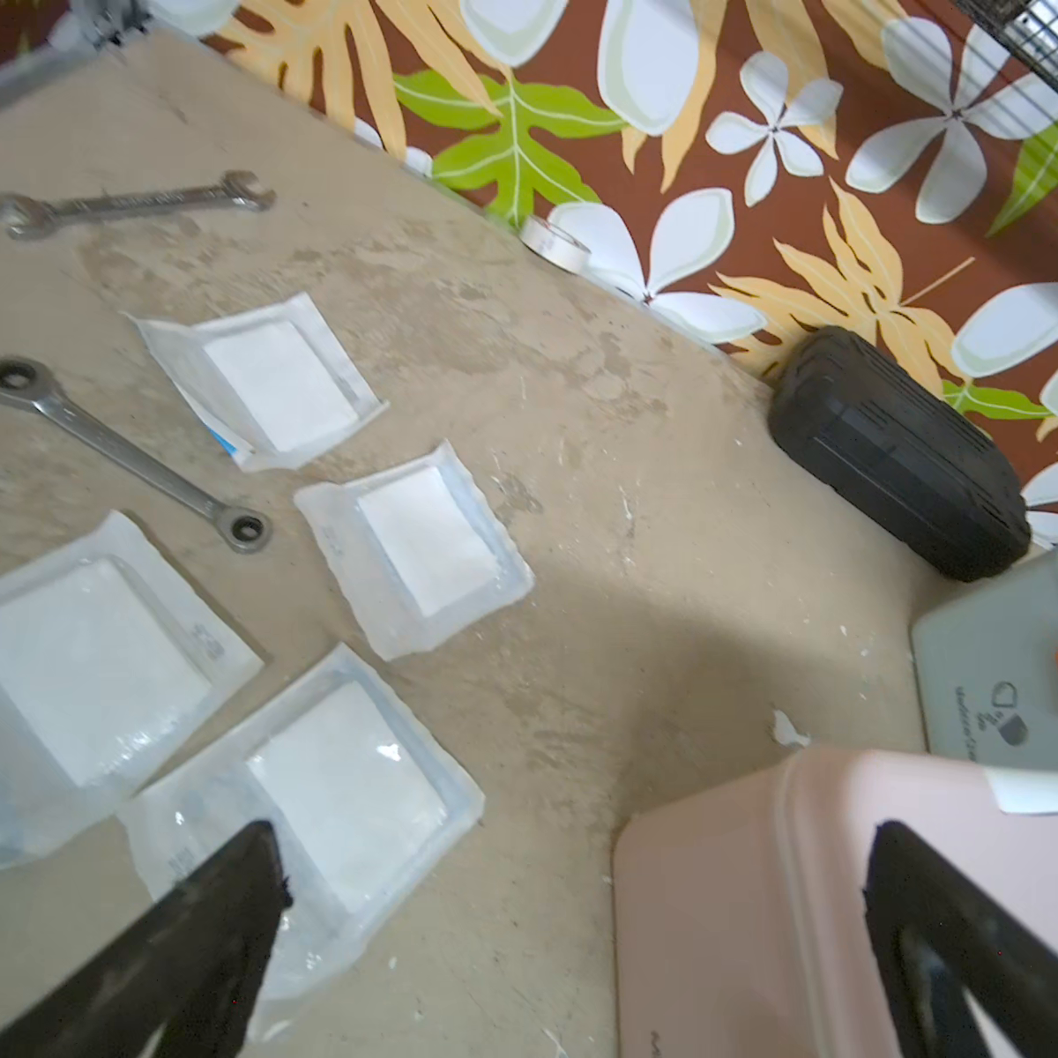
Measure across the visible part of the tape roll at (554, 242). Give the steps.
Real span ≈ 6.1 cm
Edges: (523, 225), (585, 264)
Span in the image = sqrt((585 - 523)^2 + (264 - 225)^2) = 73 px
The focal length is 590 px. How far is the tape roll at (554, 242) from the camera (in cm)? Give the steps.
Distance from the camera = focal length * real span / span in the image = 590 * 6.1 / 73 = 49.3 cm
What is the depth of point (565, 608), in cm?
35.4
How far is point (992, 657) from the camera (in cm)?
41.1
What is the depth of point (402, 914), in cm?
24.5
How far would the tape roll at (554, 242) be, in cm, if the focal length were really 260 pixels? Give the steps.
Distance from the camera = focal length * real span / span in the image = 260 * 6.1 / 73 = 21.7 cm
